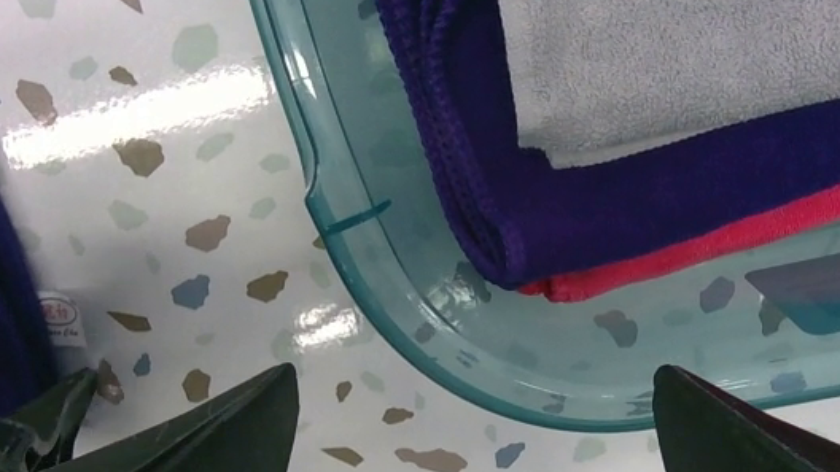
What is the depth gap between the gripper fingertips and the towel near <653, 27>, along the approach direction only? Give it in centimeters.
roughly 9.0 cm
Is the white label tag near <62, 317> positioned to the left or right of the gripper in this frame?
left
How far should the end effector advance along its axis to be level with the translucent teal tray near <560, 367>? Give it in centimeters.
roughly 6.5 cm
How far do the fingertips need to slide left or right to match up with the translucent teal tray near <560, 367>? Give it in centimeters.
right: 3.5 cm
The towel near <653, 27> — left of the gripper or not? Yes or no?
no
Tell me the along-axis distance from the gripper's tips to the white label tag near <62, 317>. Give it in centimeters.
roughly 8.1 cm
